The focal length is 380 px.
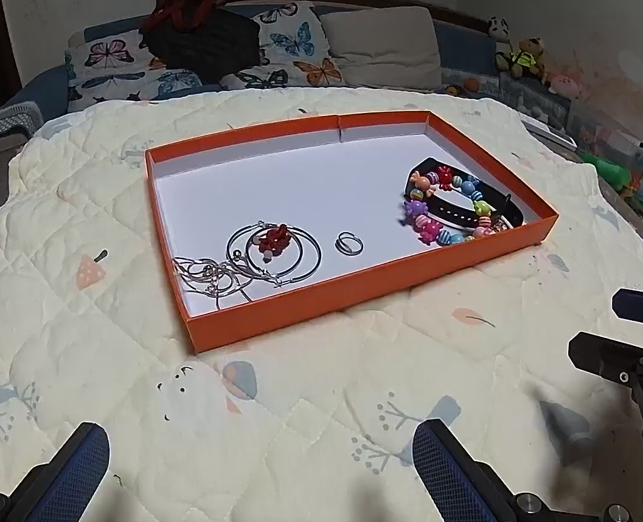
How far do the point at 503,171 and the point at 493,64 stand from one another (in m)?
2.100

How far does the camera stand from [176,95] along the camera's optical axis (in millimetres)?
1301

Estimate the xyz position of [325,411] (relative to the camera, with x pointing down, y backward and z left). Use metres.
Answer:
(0.072, -0.171, -0.003)

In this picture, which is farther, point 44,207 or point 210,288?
point 44,207

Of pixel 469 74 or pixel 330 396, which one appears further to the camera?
pixel 469 74

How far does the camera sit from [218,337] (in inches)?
7.22

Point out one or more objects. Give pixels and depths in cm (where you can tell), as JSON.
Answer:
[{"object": "orange tray", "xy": [355, 288], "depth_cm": 20.6}, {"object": "small ring", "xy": [349, 244]}, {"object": "colourful candy-bead bracelet", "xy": [429, 222]}, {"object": "cream quilt", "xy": [258, 440], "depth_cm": 15.5}, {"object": "tangled silver chain", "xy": [207, 276]}, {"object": "red charm", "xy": [274, 252], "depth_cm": 24.1}]

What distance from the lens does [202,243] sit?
244 millimetres

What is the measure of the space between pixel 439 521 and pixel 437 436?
0.244 feet

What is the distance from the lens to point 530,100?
1.581m

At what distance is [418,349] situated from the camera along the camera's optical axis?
0.664 feet

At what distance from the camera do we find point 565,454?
15.6 centimetres

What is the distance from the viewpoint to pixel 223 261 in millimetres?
234

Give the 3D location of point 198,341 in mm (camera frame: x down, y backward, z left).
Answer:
(40, -179, 62)

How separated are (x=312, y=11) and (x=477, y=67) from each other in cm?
100.1

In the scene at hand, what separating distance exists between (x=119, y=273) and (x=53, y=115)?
1.351 metres

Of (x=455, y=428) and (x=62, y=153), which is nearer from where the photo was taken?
(x=455, y=428)

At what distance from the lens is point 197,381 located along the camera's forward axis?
0.174 m
